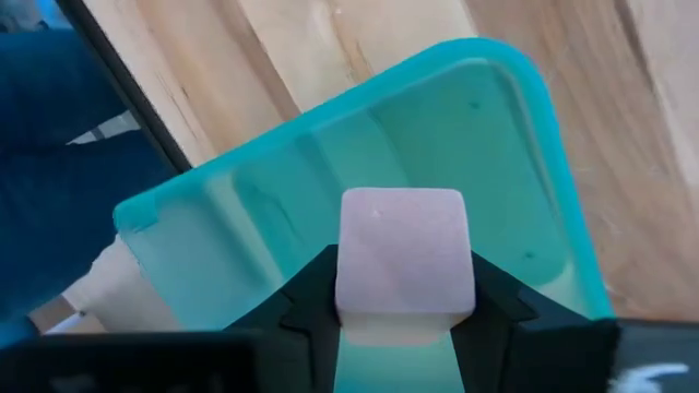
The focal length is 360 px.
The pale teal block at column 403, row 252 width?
0.030 m

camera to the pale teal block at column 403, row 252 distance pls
0.080 m

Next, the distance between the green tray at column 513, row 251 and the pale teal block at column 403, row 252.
0.105 m

